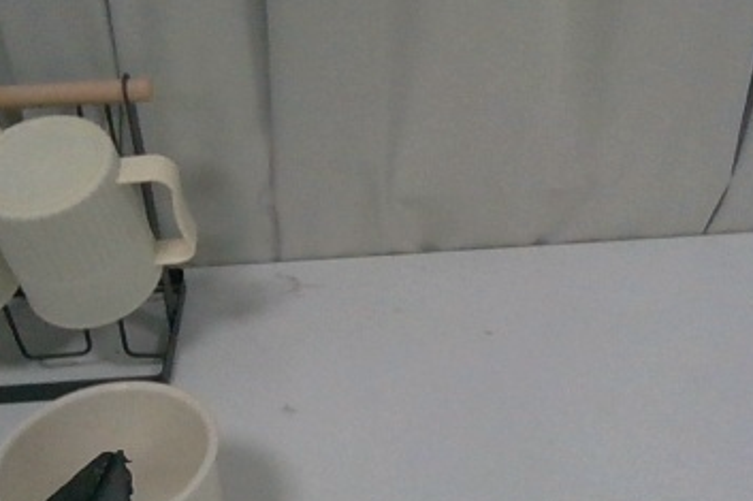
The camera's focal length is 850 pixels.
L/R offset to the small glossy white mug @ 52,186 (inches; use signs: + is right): -7
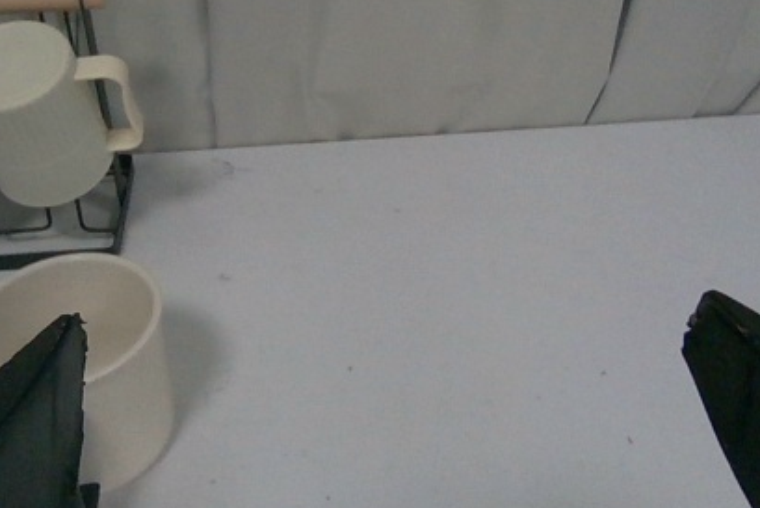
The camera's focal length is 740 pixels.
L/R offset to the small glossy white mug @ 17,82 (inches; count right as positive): -7
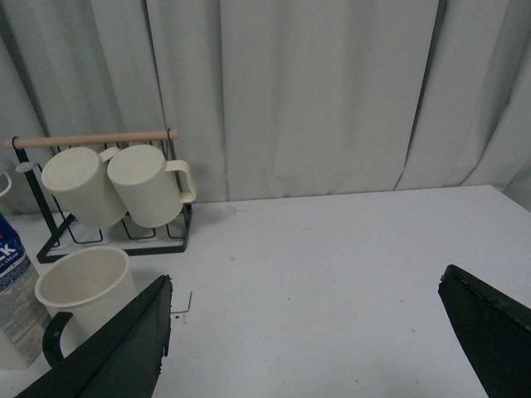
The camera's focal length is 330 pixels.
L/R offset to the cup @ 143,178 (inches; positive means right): -6
